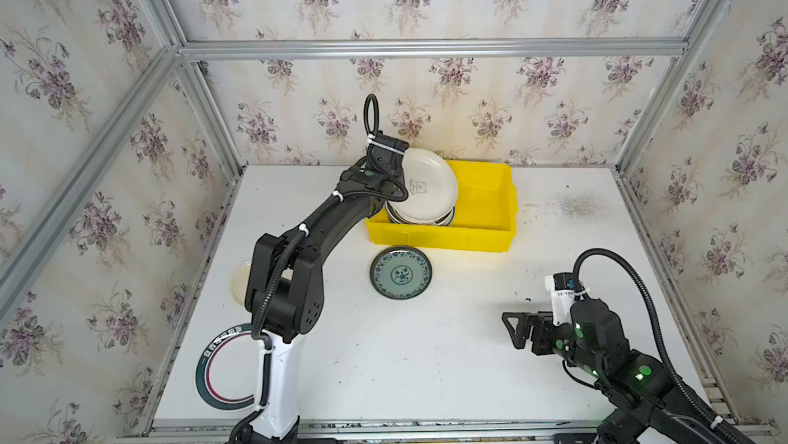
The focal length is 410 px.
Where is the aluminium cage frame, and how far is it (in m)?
(181, 53), 0.943 m
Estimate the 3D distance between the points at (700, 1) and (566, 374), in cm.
86.9
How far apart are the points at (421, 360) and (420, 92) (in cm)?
68.8
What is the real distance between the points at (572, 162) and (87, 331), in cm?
126.1
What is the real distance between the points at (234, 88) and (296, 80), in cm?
17.5
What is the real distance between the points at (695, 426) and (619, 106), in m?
0.869
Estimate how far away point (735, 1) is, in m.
0.882
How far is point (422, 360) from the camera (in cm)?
86.7
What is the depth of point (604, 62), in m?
1.055
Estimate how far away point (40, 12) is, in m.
0.631
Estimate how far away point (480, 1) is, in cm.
95.0
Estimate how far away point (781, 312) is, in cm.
76.9
